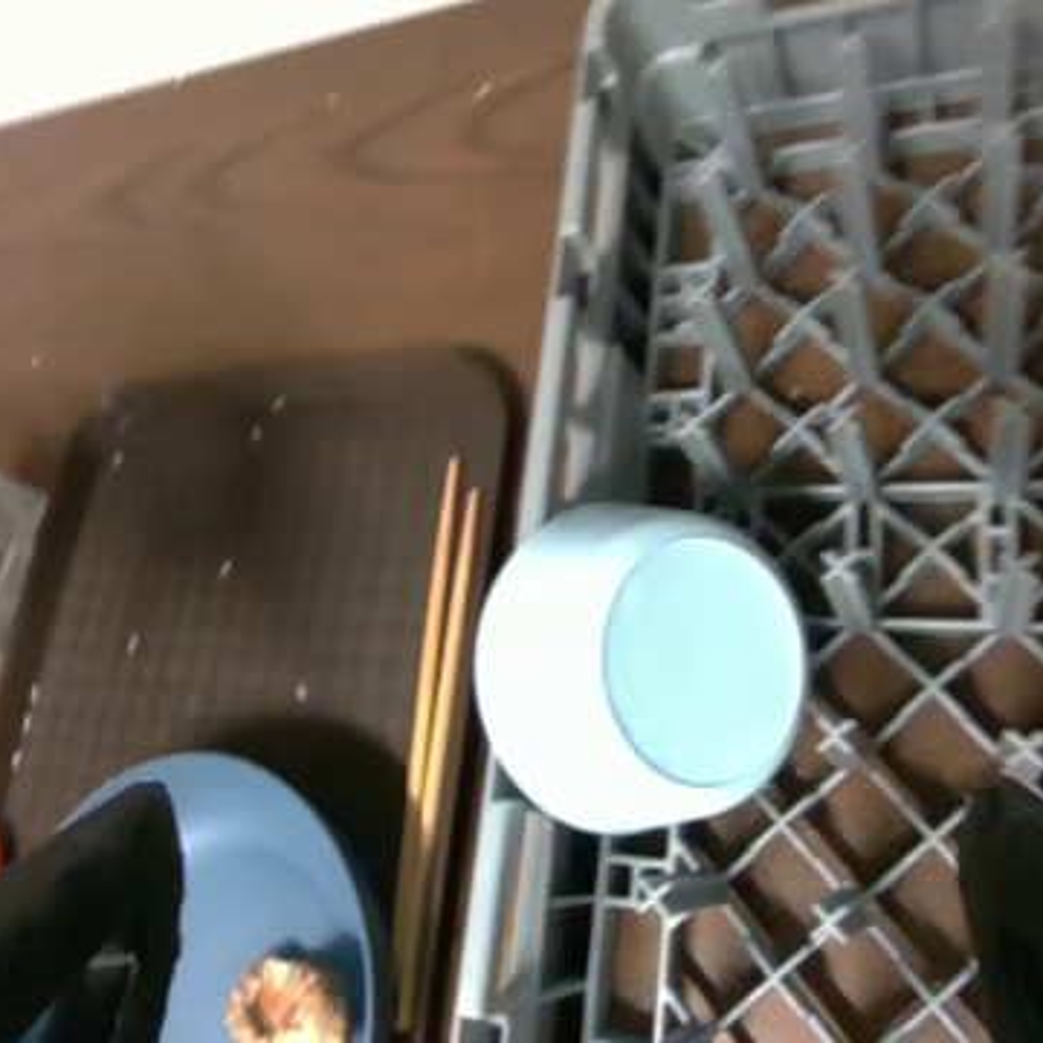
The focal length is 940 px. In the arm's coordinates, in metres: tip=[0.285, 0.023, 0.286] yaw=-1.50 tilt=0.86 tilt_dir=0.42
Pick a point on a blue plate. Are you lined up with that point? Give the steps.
Blue plate: pixel (276, 899)
Going straight down, the gripper lands at: (867, 876)
Offset right in the image ≈ -0.263 m
Offset up in the image ≈ -0.013 m
Image right, in the arm's axes = (cos(yaw), sin(yaw)) = (cos(-1.50), sin(-1.50)) = (0.071, -0.997)
Image up, in the arm's axes = (-sin(yaw), cos(yaw)) = (0.997, 0.071)
Move = offset right · image right + offset up · image up = -0.263 · (0.071, -0.997) + (-0.013) · (0.997, 0.071) = (-0.032, 0.261) m
Goal = tip + move = (0.285, 0.023) + (-0.032, 0.261) = (0.253, 0.284) m
Distance to move = √((-0.032)² + 0.261²) = 0.263 m
Lined up (within 0.02 m)? 0.263 ≥ 0.02, so no
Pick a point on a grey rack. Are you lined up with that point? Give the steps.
Grey rack: pixel (951, 360)
Going straight down, the gripper lands at: (867, 876)
Offset right in the image ≈ 0.053 m
Offset up in the image ≈ 0.203 m
Image right, in the arm's axes = (cos(yaw), sin(yaw)) = (cos(-1.50), sin(-1.50)) = (0.071, -0.997)
Image up, in the arm's axes = (-sin(yaw), cos(yaw)) = (0.997, 0.071)
Move = offset right · image right + offset up · image up = 0.053 · (0.071, -0.997) + 0.203 · (0.997, 0.071) = (0.206, -0.038) m
Goal = tip + move = (0.285, 0.023) + (0.206, -0.038) = (0.491, -0.015) m
Distance to move = √(0.206² + (-0.038)²) = 0.209 m
Lined up (within 0.02 m)? 0.209 ≥ 0.02, so no
